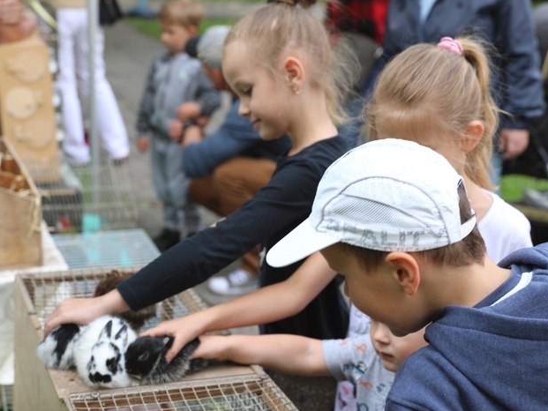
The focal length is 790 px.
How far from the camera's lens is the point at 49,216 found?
3732 millimetres

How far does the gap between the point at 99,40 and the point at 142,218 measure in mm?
1328

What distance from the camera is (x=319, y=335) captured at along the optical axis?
2.29 meters

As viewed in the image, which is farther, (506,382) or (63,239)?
(63,239)

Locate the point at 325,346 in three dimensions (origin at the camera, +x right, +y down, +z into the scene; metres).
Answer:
(0.13, 0.35, 1.97)

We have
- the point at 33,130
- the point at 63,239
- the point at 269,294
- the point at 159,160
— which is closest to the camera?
the point at 269,294

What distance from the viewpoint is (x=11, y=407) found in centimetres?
288

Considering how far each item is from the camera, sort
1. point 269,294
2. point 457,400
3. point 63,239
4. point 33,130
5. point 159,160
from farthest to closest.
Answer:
point 159,160 → point 33,130 → point 63,239 → point 269,294 → point 457,400

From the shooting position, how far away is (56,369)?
178 centimetres

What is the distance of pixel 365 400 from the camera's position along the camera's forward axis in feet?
6.35

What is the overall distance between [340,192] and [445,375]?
0.32 m

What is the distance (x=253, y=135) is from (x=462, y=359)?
3078 millimetres

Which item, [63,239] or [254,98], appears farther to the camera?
[63,239]

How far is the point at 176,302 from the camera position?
223cm

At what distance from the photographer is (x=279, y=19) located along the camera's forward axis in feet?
7.32

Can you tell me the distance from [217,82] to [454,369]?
113 inches

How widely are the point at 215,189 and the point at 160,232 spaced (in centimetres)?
86

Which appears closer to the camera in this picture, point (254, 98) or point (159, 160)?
point (254, 98)

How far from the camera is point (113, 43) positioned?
12.0 m

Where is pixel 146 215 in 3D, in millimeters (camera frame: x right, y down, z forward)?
(-895, 71, 5540)

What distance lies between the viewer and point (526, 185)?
707 centimetres

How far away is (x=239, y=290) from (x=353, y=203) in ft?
10.9

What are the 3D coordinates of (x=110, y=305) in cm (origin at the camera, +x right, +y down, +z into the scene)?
(-39, 24, 192)
